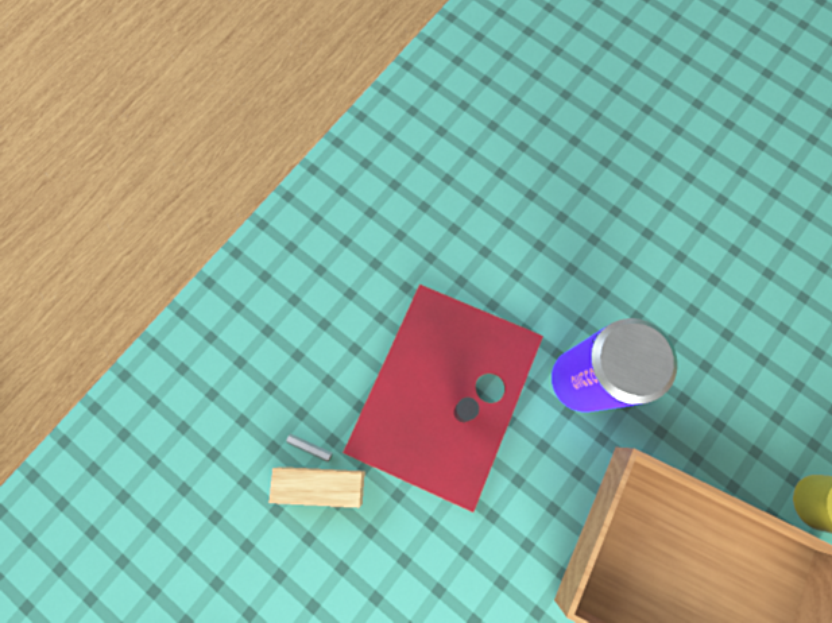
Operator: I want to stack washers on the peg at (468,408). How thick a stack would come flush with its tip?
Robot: 0.06 meters
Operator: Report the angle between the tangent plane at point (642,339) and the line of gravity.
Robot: 90°
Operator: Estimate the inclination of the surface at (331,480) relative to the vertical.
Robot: 90°
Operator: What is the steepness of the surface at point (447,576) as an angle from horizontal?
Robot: 0°
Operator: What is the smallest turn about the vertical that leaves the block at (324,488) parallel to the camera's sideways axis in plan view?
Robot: 3°
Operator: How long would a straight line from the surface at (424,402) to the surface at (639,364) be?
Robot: 0.18 meters
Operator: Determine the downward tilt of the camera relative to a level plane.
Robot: 78°
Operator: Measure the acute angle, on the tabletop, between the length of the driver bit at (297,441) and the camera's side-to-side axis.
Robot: 24°
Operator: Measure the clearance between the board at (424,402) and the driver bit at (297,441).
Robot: 0.01 meters
